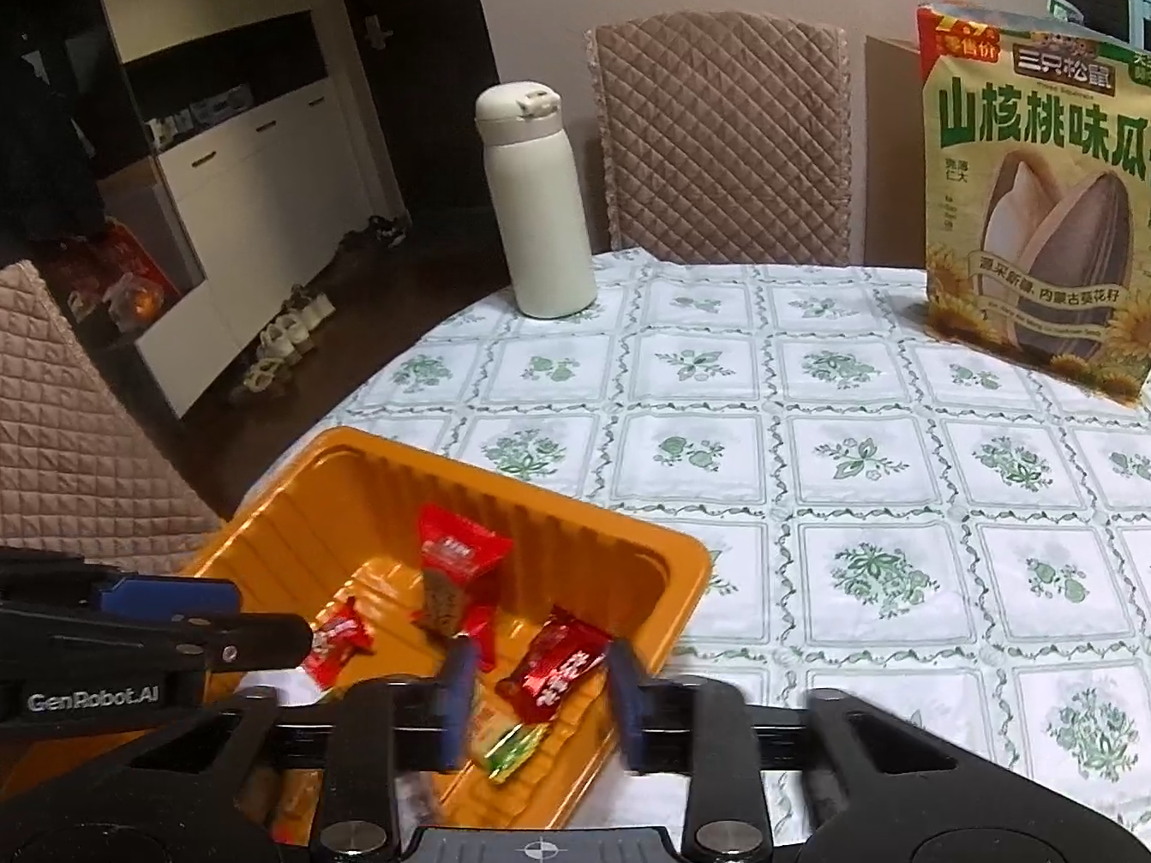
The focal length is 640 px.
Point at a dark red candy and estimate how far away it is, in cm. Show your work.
Location: (560, 669)
Endpoints: (517, 715), (587, 623)
Size in pixels = √((587 − 517)² + (715 − 623)²) = 116 px
Real size ≈ 4.9 cm
Depth = focal length × real size / size in pixels = 640 × 4.9 / 116 = 27.0 cm
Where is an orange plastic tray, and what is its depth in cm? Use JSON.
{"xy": [680, 566], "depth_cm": 22.5}
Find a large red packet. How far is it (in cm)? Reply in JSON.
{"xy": [457, 575], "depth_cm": 26.2}
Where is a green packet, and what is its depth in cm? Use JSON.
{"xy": [512, 751], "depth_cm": 24.3}
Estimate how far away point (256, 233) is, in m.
2.09
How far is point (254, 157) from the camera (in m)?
1.99
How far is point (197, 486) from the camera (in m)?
1.76
